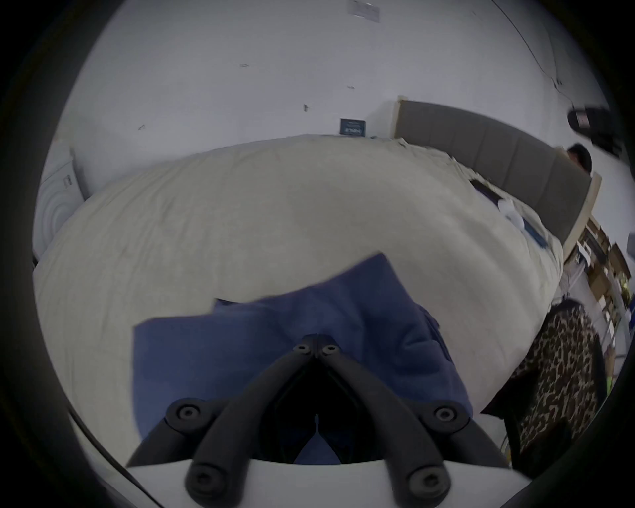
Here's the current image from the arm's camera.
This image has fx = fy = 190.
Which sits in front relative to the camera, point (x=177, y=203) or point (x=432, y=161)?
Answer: Point (x=177, y=203)
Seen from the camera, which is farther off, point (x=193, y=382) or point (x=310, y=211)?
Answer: Point (x=310, y=211)
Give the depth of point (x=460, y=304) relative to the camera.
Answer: 6.9 inches
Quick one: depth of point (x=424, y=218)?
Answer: 11.9 inches
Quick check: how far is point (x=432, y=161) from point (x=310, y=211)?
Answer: 26.3 inches
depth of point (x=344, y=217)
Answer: 11.2 inches
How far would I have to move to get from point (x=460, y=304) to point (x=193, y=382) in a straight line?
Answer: 11.0 inches
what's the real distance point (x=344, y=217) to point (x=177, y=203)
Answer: 13.1 inches
